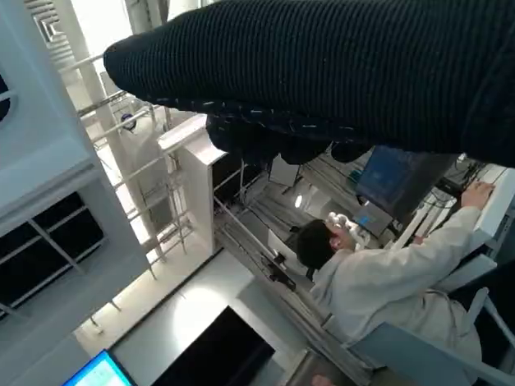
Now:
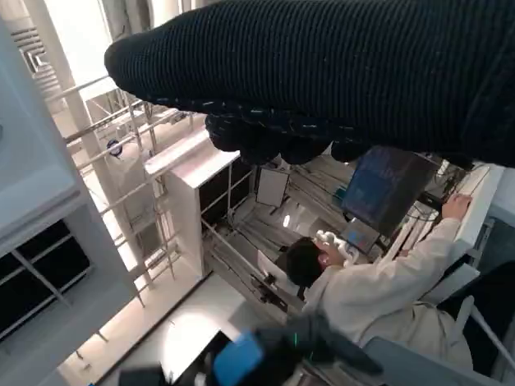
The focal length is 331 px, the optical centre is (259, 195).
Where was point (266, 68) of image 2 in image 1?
on the gripper
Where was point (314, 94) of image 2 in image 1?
on the gripper
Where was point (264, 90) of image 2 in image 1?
on the gripper
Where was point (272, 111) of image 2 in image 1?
on the gripper
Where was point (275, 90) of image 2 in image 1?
on the gripper
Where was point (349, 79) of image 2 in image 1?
on the gripper
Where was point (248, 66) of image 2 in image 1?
on the gripper
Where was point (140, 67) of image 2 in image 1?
on the gripper
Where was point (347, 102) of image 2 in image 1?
on the gripper
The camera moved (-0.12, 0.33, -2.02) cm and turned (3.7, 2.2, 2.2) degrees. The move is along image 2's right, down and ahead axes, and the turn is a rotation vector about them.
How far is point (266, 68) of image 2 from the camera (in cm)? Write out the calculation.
Match in image 1: it moves with the camera, so can't triangulate
Depth ≈ 6.6 cm
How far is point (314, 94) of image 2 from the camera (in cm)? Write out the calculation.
Match in image 1: it moves with the camera, so can't triangulate
Depth ≈ 6.4 cm
